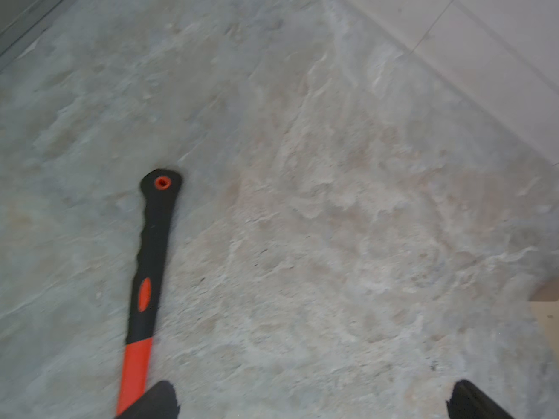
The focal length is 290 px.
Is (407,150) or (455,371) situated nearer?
(455,371)

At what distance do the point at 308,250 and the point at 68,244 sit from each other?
0.21 meters

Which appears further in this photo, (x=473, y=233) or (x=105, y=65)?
(x=473, y=233)

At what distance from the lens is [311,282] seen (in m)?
0.30

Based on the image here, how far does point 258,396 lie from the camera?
0.852 ft

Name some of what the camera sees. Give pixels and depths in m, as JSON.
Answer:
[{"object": "table", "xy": [316, 225], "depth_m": 0.318}]

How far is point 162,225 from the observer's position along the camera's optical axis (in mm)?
275

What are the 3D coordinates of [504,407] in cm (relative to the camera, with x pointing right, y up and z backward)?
(27.8, -22.8, -30.7)

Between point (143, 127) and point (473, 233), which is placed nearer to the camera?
point (143, 127)

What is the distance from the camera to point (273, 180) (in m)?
0.32

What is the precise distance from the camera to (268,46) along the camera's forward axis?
36.9cm

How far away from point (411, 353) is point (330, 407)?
108mm

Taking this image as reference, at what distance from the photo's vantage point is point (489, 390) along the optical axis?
0.31 metres

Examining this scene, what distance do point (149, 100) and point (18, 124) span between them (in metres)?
0.11

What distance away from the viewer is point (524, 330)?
344 mm

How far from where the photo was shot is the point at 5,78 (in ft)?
0.97

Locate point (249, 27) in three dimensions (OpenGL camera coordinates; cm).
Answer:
(-3.3, 20.6, -36.9)

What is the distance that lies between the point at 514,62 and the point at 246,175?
0.45 meters
